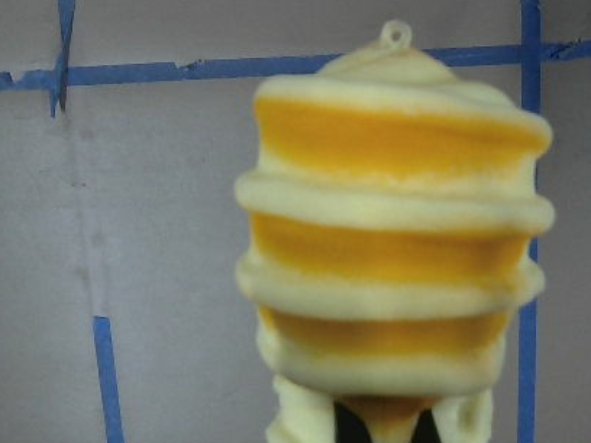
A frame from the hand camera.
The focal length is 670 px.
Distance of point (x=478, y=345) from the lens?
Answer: Roughly 135 mm.
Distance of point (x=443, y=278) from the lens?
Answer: Roughly 130 mm.
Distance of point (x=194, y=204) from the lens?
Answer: Roughly 381 mm.
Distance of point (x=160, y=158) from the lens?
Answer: Roughly 376 mm.
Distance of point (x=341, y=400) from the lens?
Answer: Roughly 138 mm.
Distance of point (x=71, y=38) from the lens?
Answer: Roughly 364 mm.
